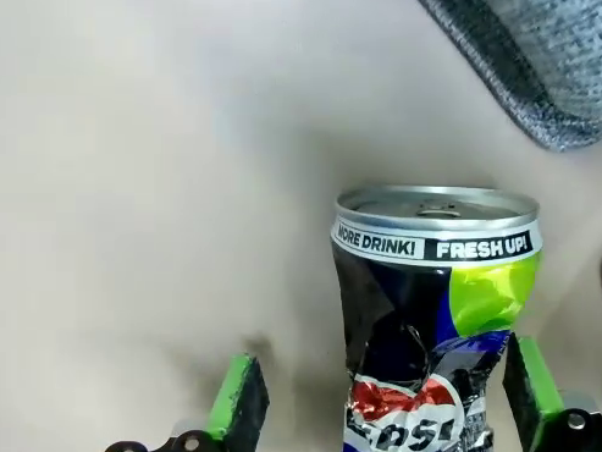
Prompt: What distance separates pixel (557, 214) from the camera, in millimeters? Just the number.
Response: 137

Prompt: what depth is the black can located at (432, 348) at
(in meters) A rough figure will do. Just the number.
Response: 0.10

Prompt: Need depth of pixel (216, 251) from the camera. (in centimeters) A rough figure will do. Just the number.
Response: 15

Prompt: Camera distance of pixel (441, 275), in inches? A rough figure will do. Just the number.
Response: 3

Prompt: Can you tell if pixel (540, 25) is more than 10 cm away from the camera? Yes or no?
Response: no

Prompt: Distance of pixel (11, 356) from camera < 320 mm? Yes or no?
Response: yes

